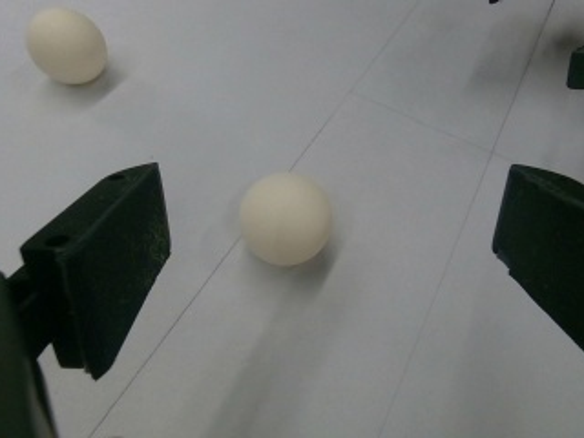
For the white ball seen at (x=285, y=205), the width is 3.7cm.
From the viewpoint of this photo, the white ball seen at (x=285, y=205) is 15.6cm away.
